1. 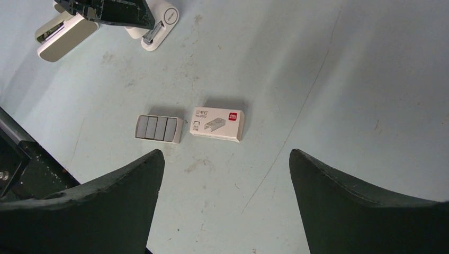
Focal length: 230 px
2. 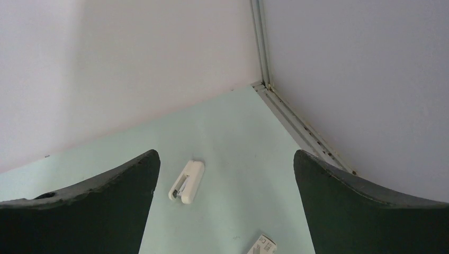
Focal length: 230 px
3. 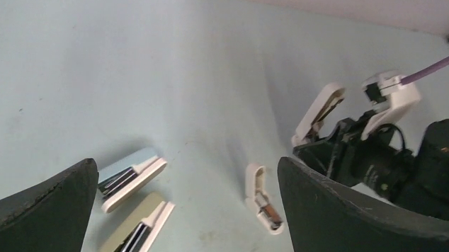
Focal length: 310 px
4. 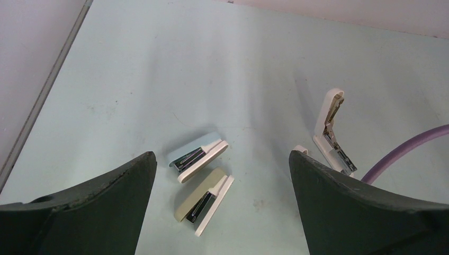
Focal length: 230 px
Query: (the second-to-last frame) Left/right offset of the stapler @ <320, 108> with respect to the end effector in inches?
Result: Roughly 7.0 inches to the right for the stapler @ <320, 108>.
